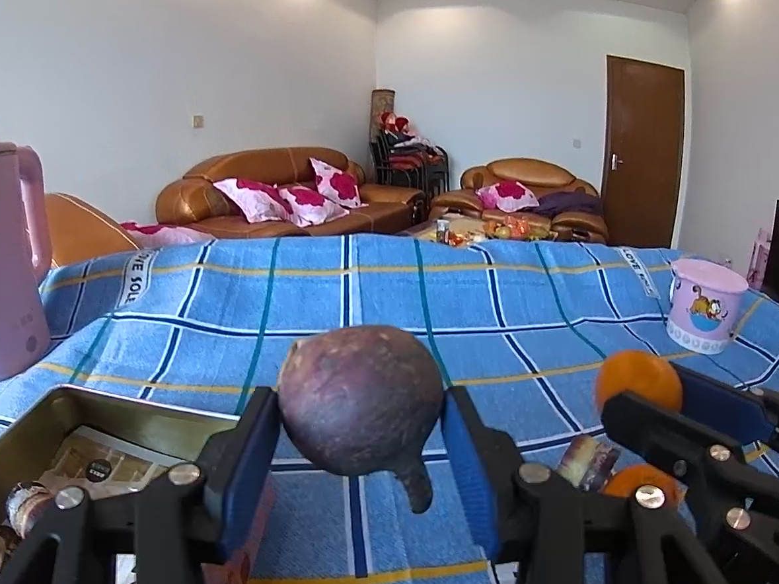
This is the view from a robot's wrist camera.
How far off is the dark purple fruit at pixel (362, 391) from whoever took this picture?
Around 0.100 metres
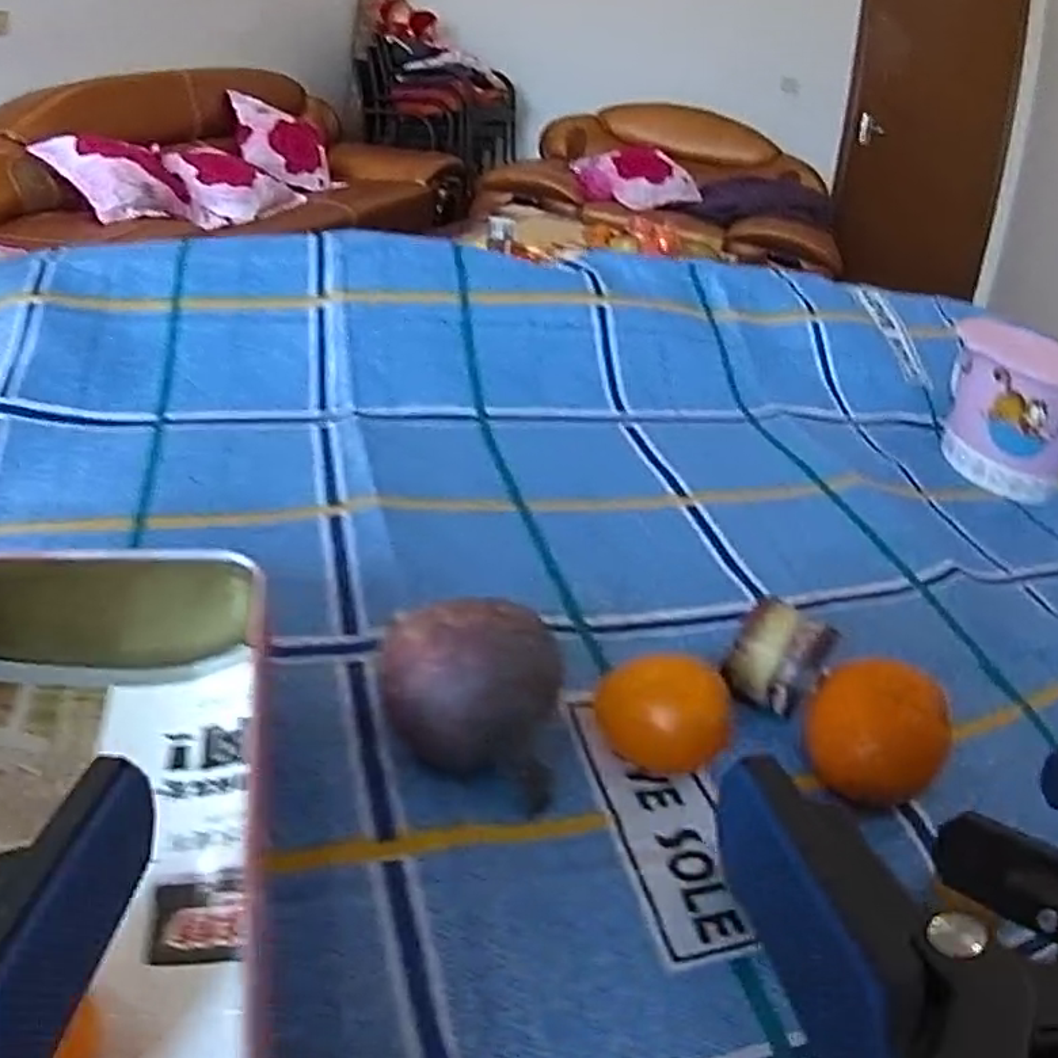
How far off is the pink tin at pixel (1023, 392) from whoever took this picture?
Around 0.371 metres
